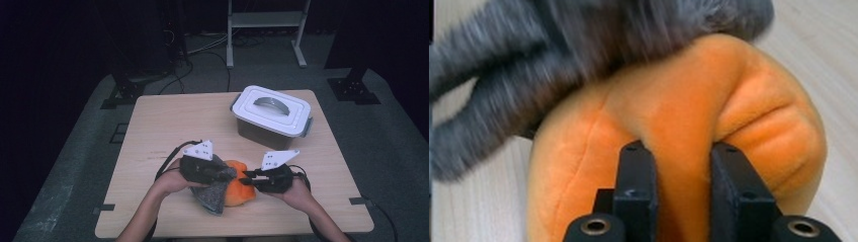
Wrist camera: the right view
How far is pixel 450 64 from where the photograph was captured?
0.112m

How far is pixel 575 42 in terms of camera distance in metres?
0.101

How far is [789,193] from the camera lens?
103mm

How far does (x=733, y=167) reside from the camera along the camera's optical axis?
0.275ft

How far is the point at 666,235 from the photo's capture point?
0.093 metres

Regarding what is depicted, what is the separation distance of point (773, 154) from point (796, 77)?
225mm

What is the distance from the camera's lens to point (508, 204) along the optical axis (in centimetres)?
22.8

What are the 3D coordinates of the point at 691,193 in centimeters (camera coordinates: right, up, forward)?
(1.2, -1.8, 9.2)

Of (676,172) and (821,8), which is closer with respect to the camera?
(676,172)

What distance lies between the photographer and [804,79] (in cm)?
29.7

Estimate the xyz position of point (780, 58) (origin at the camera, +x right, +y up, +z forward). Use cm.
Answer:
(11.8, 5.3, 31.6)

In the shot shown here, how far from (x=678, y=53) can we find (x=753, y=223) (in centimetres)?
5.7

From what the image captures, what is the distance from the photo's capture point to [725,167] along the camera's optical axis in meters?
0.084

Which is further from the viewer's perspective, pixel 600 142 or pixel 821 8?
pixel 821 8

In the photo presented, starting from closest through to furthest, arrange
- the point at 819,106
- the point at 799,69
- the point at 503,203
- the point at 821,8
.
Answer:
the point at 503,203 < the point at 819,106 < the point at 799,69 < the point at 821,8

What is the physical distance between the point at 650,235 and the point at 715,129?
0.036 metres

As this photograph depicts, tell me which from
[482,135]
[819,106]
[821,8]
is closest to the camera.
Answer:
[482,135]

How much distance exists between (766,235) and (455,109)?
0.281m

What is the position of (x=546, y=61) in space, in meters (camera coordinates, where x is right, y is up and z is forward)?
(-0.029, 0.018, 0.112)

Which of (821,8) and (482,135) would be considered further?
(821,8)

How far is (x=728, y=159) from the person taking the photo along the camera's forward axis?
8.8cm

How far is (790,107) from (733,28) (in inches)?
1.42
